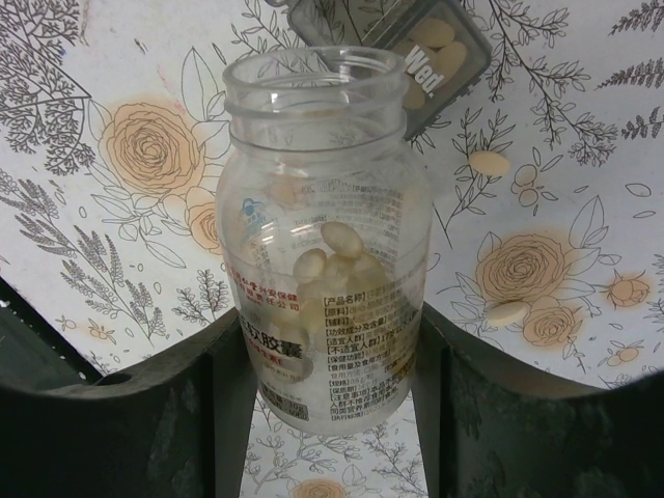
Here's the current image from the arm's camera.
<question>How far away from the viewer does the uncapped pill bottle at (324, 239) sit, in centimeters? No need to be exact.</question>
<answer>8 cm</answer>
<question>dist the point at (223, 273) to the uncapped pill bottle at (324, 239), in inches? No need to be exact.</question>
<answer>5 in</answer>
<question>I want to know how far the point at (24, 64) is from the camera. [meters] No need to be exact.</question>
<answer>0.15 m</answer>
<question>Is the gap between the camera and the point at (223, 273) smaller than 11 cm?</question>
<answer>no</answer>
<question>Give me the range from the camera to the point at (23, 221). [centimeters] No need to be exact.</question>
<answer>18 cm</answer>
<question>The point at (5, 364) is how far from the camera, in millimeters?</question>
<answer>226 mm</answer>
